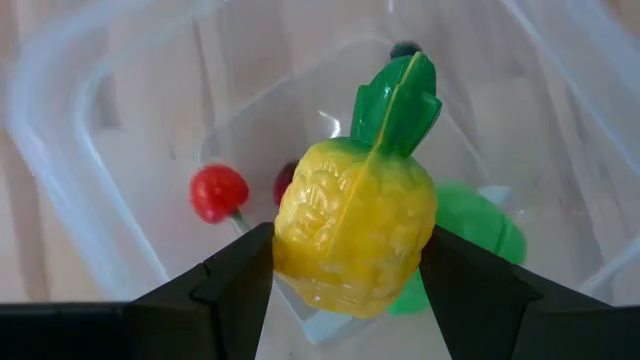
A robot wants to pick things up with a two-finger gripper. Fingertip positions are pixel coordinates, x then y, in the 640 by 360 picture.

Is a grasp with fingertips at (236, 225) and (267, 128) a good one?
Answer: No

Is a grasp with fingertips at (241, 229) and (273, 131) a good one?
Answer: No

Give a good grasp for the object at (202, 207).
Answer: [[203, 245], [235, 146]]

